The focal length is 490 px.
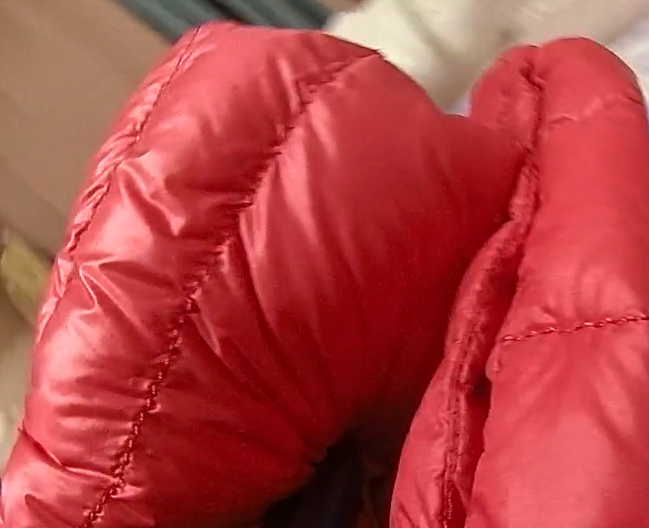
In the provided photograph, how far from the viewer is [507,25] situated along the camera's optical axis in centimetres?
52.4

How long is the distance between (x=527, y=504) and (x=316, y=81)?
3.29 inches

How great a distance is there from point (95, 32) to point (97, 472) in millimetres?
1634

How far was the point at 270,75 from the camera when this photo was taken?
0.095 meters

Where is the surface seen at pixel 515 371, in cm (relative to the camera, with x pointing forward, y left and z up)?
(6.4, -2.6, -1.5)

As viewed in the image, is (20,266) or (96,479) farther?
(20,266)

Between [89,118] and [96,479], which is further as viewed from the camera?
[89,118]

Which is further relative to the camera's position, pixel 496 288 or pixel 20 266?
pixel 20 266

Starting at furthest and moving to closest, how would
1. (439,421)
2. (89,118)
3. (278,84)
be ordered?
1. (89,118)
2. (278,84)
3. (439,421)

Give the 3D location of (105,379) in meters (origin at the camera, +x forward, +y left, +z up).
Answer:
(0.083, 0.041, -0.019)

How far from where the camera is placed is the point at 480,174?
0.300ft

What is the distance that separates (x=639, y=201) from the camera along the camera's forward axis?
6.4 centimetres

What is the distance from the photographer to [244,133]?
9.1cm

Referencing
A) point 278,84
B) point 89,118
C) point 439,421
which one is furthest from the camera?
point 89,118

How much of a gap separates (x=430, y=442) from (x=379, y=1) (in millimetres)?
620

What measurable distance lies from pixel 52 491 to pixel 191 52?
9.8cm

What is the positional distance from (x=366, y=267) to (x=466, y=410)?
0.101 ft

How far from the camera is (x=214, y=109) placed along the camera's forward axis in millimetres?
92

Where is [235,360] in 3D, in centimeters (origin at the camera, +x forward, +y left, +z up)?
(8.5, 1.6, -1.6)

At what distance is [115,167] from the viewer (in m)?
0.099

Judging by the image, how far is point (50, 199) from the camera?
1630 mm

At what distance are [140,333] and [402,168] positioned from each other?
56 mm

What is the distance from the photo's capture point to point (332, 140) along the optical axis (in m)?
0.090
